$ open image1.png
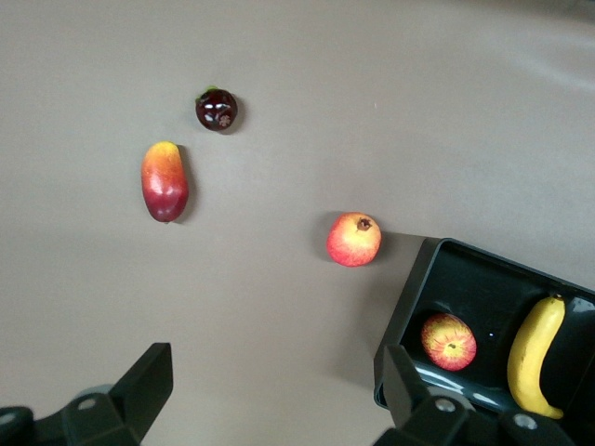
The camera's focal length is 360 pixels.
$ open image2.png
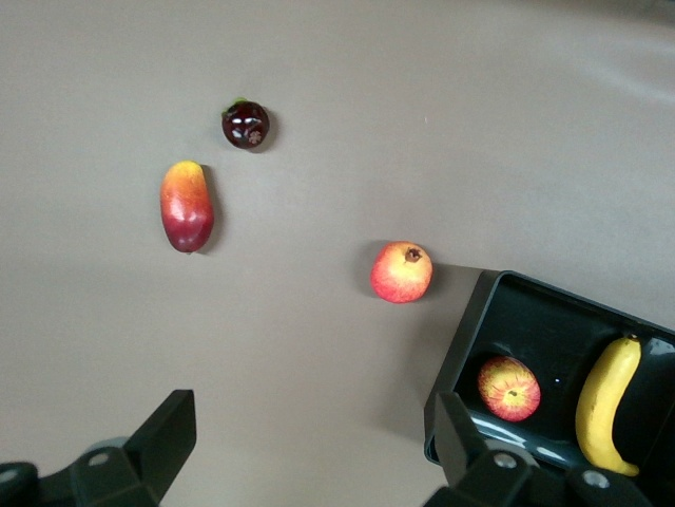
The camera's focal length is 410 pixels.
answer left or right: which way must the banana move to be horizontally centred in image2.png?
Left.
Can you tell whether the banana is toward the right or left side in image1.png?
Right.
